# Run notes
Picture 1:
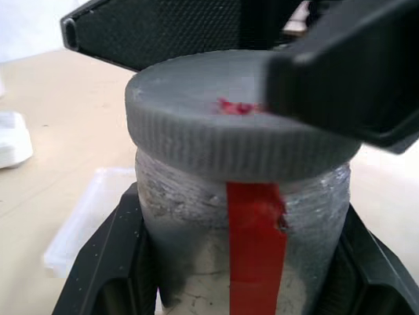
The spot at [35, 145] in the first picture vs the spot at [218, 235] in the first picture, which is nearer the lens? spot at [218, 235] in the first picture
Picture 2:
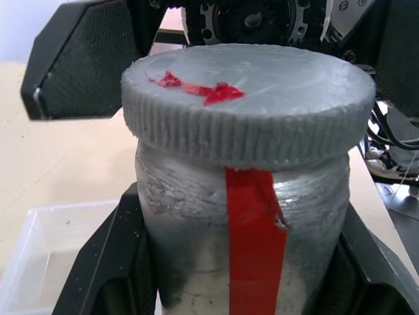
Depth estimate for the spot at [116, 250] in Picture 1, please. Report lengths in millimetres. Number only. 60
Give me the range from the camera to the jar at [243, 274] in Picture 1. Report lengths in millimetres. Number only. 58
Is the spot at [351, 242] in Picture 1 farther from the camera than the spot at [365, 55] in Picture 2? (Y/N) N
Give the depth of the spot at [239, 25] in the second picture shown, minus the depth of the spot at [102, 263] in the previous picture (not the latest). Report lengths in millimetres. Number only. 61
